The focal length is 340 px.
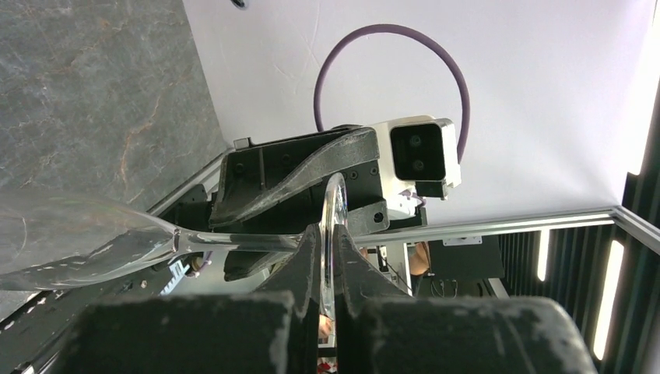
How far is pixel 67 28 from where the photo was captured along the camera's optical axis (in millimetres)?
411

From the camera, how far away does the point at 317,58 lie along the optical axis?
2.441ft

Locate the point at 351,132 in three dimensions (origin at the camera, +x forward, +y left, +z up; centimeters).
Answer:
(22.4, -1.1, 3.7)

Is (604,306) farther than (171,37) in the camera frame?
Yes

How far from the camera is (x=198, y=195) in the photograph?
64.0 centimetres

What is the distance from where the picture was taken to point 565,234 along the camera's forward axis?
3117 mm

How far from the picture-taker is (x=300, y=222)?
21.4cm

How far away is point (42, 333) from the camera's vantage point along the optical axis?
1.111 feet

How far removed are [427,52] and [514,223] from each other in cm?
47.3

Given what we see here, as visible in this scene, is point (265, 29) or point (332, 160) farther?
point (265, 29)

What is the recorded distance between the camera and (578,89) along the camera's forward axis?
715mm

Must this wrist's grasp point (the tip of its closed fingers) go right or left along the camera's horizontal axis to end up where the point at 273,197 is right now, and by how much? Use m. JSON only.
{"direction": "left", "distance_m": 0.030}

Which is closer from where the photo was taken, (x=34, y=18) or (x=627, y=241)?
(x=34, y=18)

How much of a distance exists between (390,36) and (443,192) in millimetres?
575

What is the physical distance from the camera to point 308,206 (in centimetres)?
22.1

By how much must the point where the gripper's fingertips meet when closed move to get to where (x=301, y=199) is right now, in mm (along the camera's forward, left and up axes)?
(70, 20, 11)

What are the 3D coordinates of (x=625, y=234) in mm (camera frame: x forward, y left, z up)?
(2325, -2025, -321)

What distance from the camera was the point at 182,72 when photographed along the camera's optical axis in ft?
2.15

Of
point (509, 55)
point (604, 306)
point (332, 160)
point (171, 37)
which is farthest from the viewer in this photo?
point (604, 306)

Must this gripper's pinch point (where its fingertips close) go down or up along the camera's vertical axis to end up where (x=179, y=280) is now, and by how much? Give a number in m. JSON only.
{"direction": "down", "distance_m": 0.139}

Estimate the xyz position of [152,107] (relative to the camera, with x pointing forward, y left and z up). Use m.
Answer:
(0.553, 0.302, 0.133)

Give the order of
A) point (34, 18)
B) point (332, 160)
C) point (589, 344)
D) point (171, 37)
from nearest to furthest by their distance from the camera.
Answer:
point (332, 160) < point (34, 18) < point (171, 37) < point (589, 344)

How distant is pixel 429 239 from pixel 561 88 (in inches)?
18.09

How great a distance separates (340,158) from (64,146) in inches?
14.45

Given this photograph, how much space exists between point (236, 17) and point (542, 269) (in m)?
3.95

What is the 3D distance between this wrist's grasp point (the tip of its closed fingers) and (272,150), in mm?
92

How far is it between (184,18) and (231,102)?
0.641 feet
